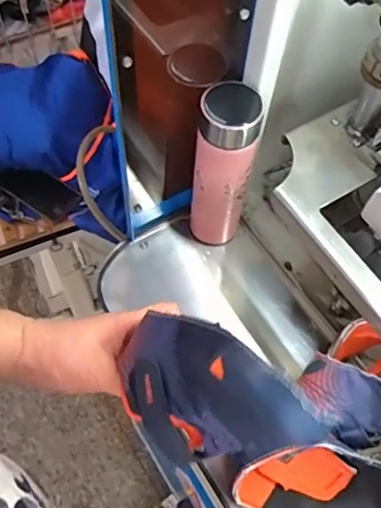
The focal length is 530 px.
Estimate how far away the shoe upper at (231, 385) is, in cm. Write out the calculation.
Edges: (148, 313), (310, 445)
Real size ≈ 13.8 cm
Size in pixels = sqrt((310 - 148)^2 + (445 - 313)^2) = 209 px
Depth = focal length * real size / size in pixels = 530 * 13.8 / 209 = 35.0 cm
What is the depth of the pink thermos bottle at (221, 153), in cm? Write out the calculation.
Edges: (234, 80), (217, 245)
Real size ≈ 19.4 cm
Size in pixels = sqrt((234 - 217)^2 + (245 - 80)^2) = 166 px
Depth = focal length * real size / size in pixels = 530 * 19.4 / 166 = 61.9 cm
